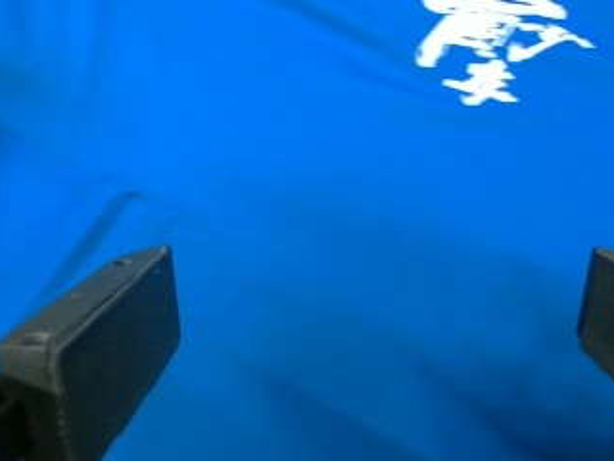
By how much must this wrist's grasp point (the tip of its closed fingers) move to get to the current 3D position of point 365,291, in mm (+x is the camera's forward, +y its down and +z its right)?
(16, 12, 1)

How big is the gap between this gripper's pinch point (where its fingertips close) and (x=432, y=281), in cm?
2.7

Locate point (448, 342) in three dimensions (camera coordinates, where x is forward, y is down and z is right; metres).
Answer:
(0.117, 0.032, 0.041)

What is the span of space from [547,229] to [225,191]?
0.11 m

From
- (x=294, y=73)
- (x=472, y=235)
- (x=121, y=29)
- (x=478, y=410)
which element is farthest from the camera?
(x=121, y=29)

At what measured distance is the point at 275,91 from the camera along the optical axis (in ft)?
0.57

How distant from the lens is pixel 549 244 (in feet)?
0.41

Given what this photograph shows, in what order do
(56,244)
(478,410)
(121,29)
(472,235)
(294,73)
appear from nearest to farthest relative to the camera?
(478,410) → (472,235) → (56,244) → (294,73) → (121,29)

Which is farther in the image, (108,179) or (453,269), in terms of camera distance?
(108,179)

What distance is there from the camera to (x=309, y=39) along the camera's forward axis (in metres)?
0.18

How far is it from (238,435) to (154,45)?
17.4 centimetres

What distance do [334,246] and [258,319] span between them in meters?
0.03

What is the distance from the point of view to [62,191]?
0.540ft

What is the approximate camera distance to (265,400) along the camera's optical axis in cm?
11.7

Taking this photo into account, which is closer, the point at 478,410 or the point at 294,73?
the point at 478,410

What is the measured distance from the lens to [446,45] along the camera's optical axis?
0.17 meters

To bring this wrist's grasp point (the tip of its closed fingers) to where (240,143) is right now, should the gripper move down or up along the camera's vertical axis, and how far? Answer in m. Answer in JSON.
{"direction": "up", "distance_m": 0.040}

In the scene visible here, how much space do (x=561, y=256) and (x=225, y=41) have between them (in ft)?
0.54

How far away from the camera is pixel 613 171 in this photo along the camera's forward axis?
0.438 feet

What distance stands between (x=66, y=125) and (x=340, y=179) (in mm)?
120

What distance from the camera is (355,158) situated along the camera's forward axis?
151 millimetres

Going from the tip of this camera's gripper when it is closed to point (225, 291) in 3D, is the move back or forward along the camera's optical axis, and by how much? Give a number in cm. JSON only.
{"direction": "forward", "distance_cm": 2.4}

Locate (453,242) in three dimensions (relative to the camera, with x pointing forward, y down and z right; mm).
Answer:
(131, 4, 47)

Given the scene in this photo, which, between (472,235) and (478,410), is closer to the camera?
(478,410)

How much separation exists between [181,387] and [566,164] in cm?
14.4

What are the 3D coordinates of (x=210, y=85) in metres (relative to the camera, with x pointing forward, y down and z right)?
(0.181, -0.062, -0.041)

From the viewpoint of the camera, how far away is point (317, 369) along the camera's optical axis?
11.9cm
